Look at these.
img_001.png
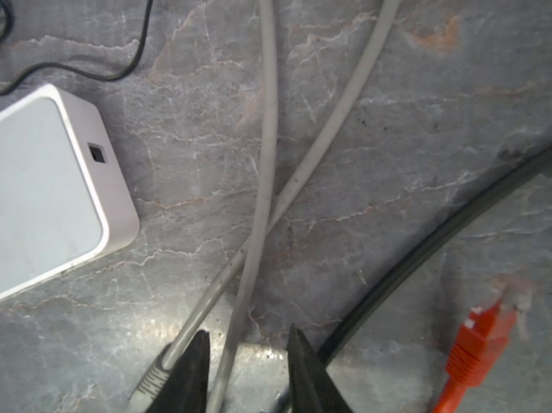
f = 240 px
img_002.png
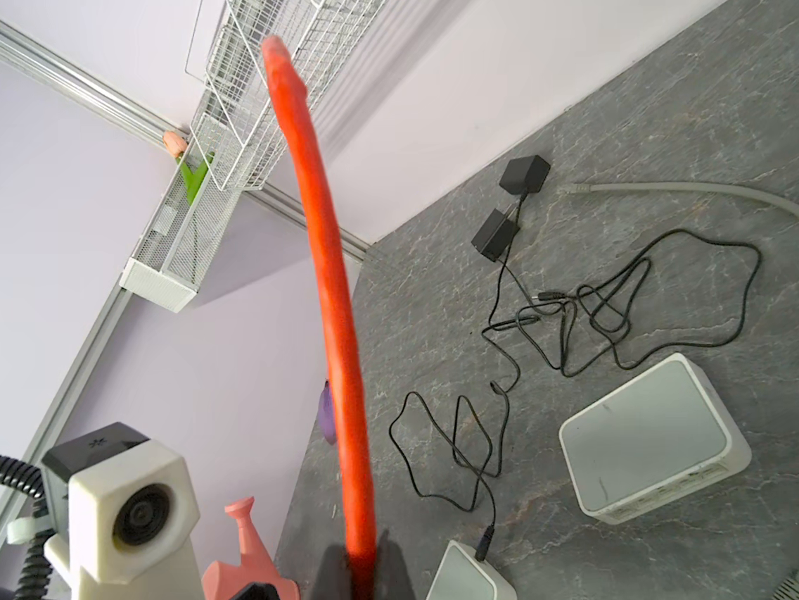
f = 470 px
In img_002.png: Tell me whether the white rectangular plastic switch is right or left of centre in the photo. right
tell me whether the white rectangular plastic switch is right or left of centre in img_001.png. left
